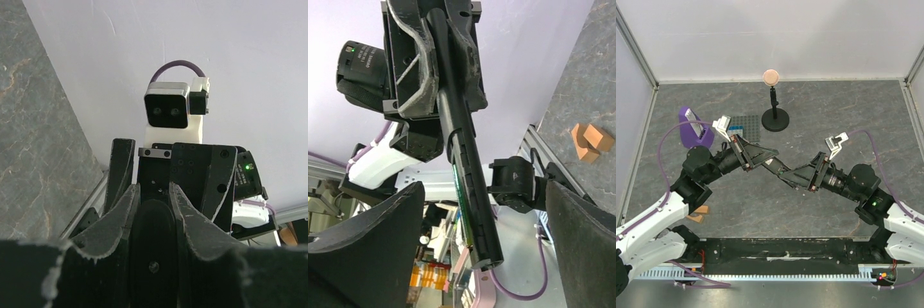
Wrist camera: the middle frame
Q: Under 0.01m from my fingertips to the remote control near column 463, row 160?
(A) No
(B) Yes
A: A
